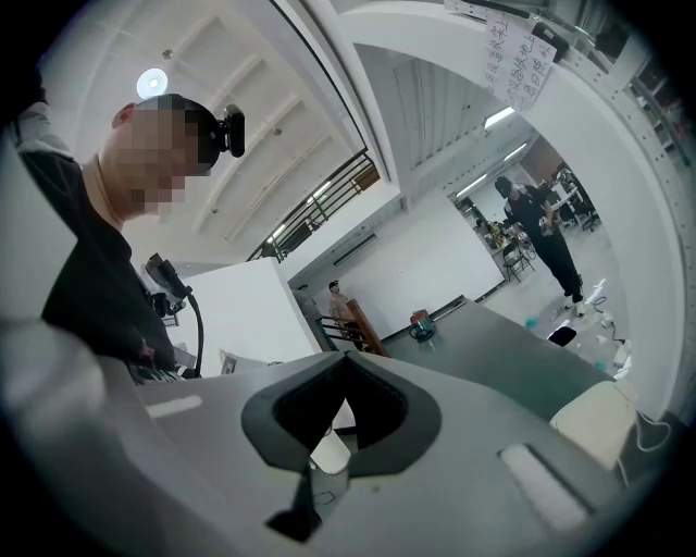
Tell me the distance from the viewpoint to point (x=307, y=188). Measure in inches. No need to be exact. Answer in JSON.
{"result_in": 222}
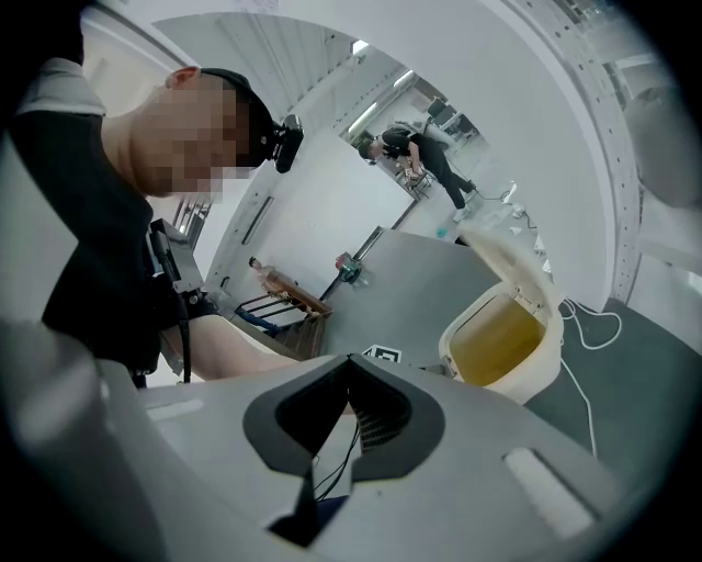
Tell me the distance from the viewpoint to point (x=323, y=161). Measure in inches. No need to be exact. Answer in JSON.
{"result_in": 124}
